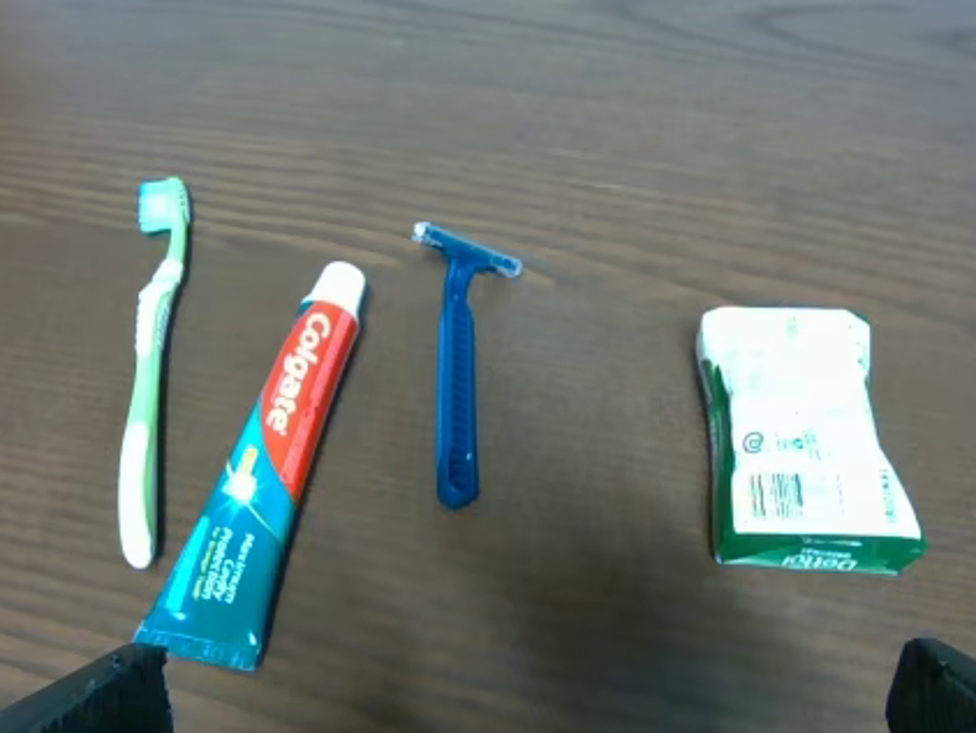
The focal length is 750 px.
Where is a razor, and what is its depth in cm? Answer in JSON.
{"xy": [472, 257], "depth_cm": 29.6}
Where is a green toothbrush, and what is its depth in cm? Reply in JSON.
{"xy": [165, 209], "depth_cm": 31.2}
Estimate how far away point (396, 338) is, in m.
0.281
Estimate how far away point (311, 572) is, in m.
0.223
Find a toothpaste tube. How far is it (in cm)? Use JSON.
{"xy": [204, 623], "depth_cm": 20.3}
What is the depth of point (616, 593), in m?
0.222
